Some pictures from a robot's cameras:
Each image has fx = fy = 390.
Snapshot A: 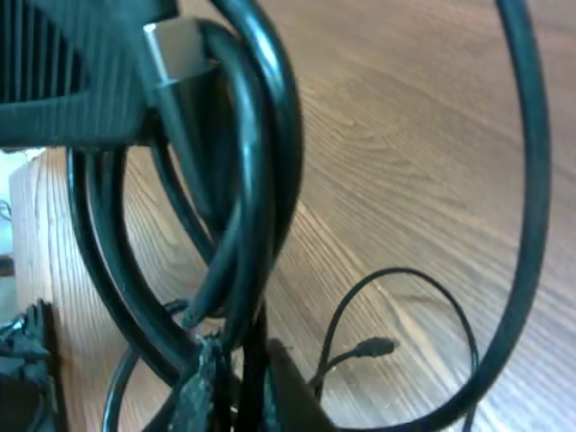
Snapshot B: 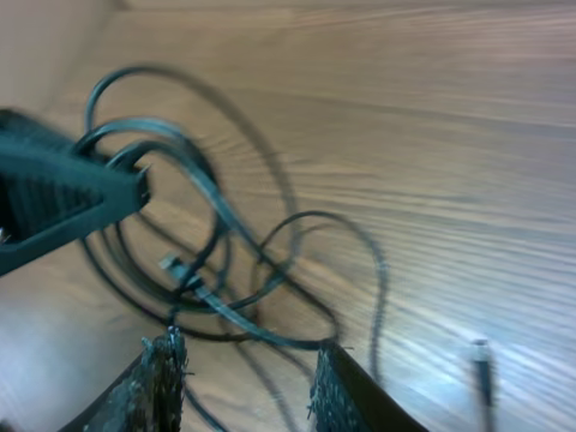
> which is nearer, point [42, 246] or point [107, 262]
Point [42, 246]
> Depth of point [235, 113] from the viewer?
0.574 m
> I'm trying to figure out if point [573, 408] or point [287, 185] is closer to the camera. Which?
Point [573, 408]
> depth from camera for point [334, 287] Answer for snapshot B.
0.412 m
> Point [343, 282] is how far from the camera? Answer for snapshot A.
0.406 m
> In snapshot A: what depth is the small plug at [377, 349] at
0.362 m
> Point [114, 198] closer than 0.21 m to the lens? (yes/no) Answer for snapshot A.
Yes
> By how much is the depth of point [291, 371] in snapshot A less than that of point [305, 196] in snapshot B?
0.397 m
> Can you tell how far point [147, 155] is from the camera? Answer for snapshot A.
0.639 m
